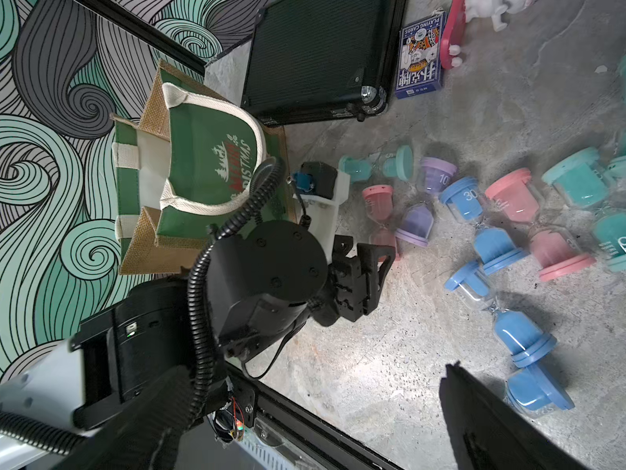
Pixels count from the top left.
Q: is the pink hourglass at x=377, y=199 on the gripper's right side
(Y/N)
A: Y.
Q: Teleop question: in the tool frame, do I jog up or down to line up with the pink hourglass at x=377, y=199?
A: Down.
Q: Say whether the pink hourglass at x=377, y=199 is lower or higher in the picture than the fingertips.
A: Higher.
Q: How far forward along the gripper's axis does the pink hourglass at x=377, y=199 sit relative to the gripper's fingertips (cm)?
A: 29 centimetres.
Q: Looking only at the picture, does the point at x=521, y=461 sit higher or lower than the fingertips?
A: Lower.
